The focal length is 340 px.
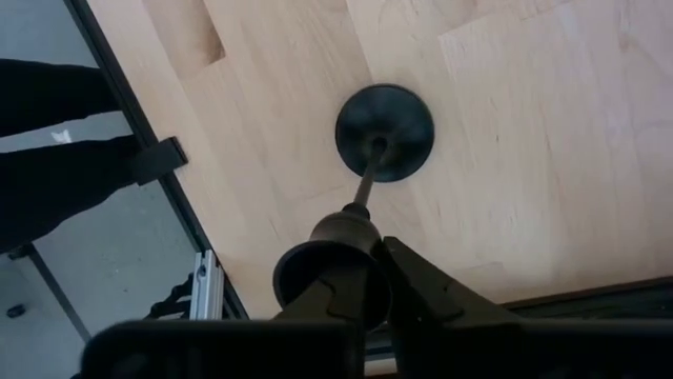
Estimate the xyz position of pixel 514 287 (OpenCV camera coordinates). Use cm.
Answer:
(14.0, 7.5, 26.7)

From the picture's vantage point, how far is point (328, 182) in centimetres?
27.3

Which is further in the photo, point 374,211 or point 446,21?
point 374,211

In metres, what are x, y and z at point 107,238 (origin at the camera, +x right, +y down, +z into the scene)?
(-1.056, 0.208, 1.544)

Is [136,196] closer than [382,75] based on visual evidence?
No

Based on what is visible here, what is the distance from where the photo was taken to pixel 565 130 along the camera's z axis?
0.223 meters

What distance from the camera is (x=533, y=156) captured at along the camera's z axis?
23.3 centimetres

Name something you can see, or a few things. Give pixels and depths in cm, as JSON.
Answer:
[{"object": "black frame rail", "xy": [128, 103], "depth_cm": 28.9}]

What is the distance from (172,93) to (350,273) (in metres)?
0.263

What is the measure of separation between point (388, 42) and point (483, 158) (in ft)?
0.342

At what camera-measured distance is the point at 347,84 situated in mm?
245

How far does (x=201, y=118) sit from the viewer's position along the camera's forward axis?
279 millimetres

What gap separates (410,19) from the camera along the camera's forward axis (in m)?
0.222

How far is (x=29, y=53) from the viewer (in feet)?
4.054

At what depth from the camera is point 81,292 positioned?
5.593ft

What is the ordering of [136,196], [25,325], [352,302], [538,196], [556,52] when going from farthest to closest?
[25,325] > [136,196] > [538,196] > [556,52] > [352,302]

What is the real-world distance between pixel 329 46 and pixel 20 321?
8.532ft

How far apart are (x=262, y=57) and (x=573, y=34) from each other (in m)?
0.205
